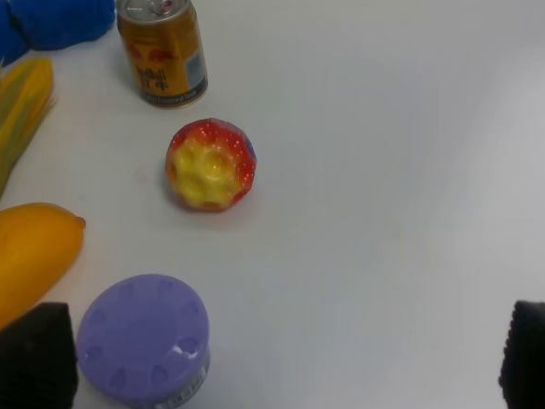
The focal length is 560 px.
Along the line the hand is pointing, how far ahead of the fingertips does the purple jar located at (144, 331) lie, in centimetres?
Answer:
I'd say 16.0 cm.
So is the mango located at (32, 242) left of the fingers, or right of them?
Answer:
Left, that's it.
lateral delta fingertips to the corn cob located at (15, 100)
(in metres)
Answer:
I'd say 0.210 m left.
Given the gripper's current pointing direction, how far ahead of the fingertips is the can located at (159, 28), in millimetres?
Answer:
Something like 342 mm.
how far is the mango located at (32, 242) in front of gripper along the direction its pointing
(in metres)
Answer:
0.224 m ahead.
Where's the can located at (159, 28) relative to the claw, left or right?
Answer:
From what I can see, left.
